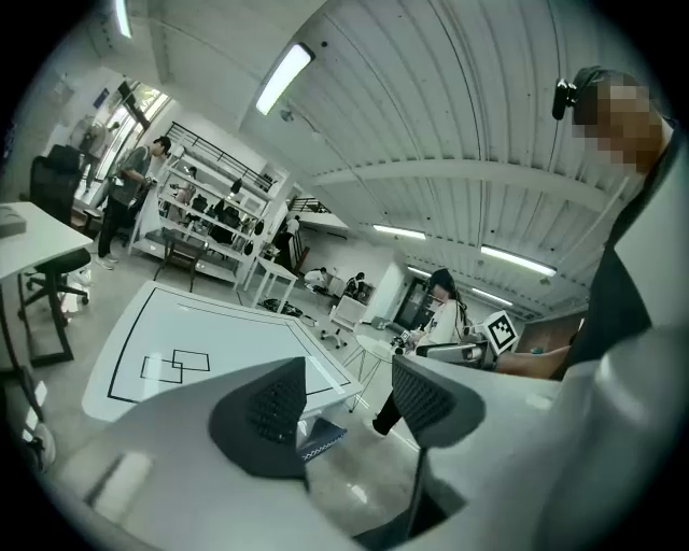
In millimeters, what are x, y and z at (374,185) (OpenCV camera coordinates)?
(503, -1663, 2656)

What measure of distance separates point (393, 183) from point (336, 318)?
94.75 inches

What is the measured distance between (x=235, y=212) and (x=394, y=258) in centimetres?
433.7

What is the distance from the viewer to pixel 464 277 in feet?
13.964

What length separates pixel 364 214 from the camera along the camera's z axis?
156.87 inches

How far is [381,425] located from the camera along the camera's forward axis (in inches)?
45.65

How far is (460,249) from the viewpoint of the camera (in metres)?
3.041

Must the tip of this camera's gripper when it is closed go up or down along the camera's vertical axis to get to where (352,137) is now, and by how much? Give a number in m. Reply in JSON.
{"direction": "up", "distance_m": 1.977}

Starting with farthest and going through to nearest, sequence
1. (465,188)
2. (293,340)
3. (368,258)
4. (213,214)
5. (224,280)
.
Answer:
(368,258) > (224,280) > (213,214) > (465,188) > (293,340)

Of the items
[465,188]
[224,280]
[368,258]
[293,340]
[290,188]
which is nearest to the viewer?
[293,340]

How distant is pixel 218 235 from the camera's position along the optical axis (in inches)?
108.96

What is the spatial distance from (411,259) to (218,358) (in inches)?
209.61

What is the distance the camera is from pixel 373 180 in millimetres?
2520

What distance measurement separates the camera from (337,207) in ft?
13.374

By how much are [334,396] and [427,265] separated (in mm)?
5171

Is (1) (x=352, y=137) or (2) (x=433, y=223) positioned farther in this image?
(2) (x=433, y=223)

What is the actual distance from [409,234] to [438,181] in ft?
3.851

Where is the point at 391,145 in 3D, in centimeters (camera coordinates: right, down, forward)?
(57.2, -167.7, 168.0)

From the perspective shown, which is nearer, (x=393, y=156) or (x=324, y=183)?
(x=393, y=156)

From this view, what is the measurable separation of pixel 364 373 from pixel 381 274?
9.767 feet

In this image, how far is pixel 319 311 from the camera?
13.055 ft

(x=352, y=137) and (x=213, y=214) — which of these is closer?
(x=352, y=137)

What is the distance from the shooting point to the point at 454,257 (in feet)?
12.011

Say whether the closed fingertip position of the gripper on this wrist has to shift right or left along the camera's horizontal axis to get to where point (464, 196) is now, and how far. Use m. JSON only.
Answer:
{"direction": "right", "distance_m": 1.620}

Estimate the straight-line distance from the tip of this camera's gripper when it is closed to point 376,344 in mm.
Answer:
1511

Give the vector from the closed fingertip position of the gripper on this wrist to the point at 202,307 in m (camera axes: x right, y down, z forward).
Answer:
(-0.581, 0.062, 0.415)

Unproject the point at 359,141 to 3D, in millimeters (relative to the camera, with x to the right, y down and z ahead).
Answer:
(179, -1873, 1832)
